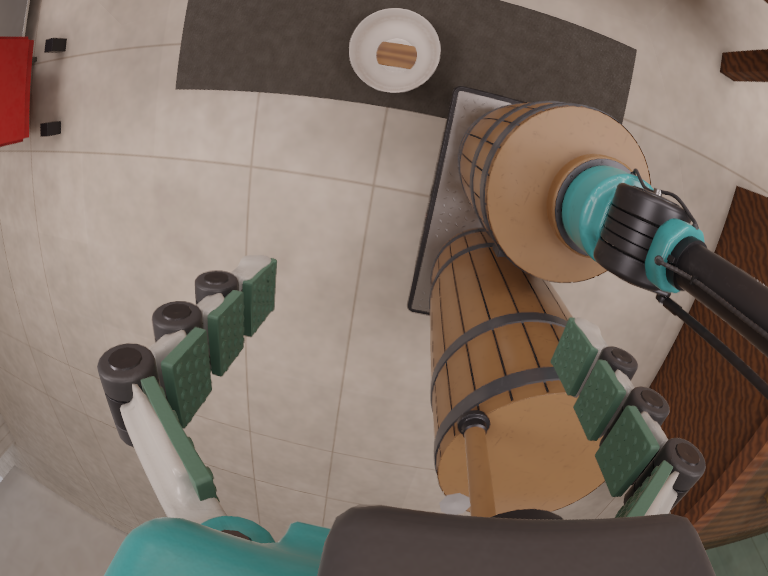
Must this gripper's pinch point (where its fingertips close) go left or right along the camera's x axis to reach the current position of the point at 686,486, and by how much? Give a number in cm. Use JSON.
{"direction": "right", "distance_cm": 6.3}

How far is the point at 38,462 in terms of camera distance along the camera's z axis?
3013 millimetres

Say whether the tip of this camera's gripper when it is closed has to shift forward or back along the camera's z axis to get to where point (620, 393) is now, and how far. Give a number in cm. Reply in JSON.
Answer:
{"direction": "back", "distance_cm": 4.8}

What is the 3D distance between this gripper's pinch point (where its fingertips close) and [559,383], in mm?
492

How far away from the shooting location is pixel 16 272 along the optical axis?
182.2cm

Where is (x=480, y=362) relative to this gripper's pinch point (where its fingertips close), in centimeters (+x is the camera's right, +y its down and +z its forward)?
(15.5, 12.1, 51.2)

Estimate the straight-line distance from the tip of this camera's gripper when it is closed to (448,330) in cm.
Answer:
70.6

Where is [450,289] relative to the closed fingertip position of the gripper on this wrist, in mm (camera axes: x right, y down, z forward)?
(155, -6, 833)

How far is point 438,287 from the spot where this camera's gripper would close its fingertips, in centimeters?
94.9

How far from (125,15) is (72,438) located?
3364mm

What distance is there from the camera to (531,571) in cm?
1.9

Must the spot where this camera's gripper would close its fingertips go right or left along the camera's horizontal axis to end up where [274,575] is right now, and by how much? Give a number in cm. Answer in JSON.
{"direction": "left", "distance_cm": 2.7}

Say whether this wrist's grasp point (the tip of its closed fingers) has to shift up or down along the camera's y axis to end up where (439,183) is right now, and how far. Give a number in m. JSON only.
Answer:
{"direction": "up", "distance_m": 0.357}

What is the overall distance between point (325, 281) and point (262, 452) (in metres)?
1.27

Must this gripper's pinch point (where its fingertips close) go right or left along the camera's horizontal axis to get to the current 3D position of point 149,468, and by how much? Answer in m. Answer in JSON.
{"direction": "left", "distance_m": 0.060}

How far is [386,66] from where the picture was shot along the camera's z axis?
1236mm

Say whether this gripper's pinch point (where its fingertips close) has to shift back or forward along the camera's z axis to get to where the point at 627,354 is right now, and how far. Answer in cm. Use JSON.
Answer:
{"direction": "back", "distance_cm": 3.0}

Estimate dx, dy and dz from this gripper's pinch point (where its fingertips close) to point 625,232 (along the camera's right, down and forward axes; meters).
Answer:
(0.318, -0.086, 0.313)

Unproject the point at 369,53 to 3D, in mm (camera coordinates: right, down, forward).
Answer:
(-51, -830, 1204)

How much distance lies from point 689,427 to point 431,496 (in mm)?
1561
